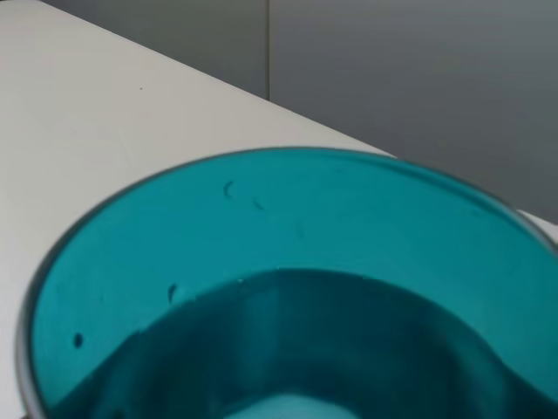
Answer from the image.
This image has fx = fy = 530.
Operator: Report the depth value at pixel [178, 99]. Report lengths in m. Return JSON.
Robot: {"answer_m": 0.334}
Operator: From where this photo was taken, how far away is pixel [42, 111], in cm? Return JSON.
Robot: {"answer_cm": 32.3}
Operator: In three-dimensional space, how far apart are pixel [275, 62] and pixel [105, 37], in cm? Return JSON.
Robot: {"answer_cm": 14.3}
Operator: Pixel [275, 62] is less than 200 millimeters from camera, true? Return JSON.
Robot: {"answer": false}
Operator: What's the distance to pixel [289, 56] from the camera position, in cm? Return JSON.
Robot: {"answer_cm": 45.7}
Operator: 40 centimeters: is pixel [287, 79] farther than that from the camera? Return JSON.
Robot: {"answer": true}
